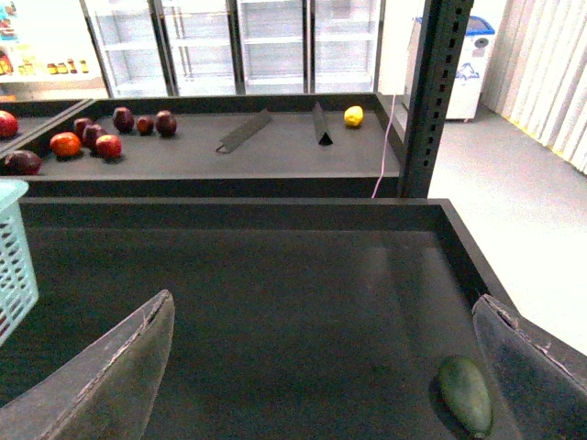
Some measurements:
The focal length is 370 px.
Question: Teleop check: in the wrist view, should I jog up or down to line up with the green avocado-like fruit at pixel (x=465, y=395), and how far, in millimeters? Reply in plain English.
Answer: Go 335 millimetres down.

Question: What's the approach distance from the fingertips to the green avocado-like fruit at pixel (x=465, y=395), in millimeters? Reply in plain English.
Answer: The green avocado-like fruit at pixel (x=465, y=395) is 205 millimetres ahead.

Question: State the lateral offset of the green avocado-like fruit at pixel (x=465, y=395) with respect to the gripper tips. Answer in millimeters. Reply in plain English.
Answer: 202 millimetres to the right, approximately.

